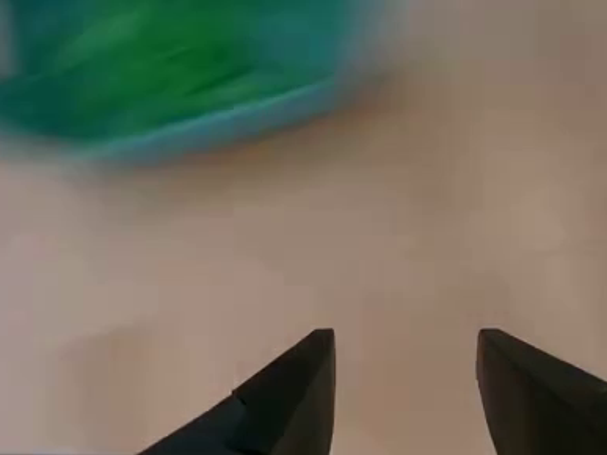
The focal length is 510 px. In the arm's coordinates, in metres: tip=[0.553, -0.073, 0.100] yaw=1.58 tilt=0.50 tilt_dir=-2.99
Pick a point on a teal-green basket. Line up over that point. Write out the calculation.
Teal-green basket: at (156, 55)
Going straight down, the gripper lands at: (407, 354)
Gap right in the picture ≈ -0.101 m
Gap up in the picture ≈ 0.121 m
Picture right, in the arm's axes = (cos(yaw), sin(yaw)) = (cos(1.58), sin(1.58)) = (-0.009, 1.000)
Picture up, in the arm's axes = (-sin(yaw), cos(yaw)) = (-1.000, -0.009)
Move = gap right × picture right + gap up × picture up = -0.101 × (-0.009, 1.000) + 0.121 × (-1.000, -0.009) = (-0.120, -0.102) m
New position = tip + move = (0.553, -0.073) + (-0.120, -0.102) = (0.433, -0.175) m
Distance to move = √((-0.120)² + (-0.102)²) = 0.157 m
Lined up already (within 0.02 m)? 0.157 ≥ 0.02, so no
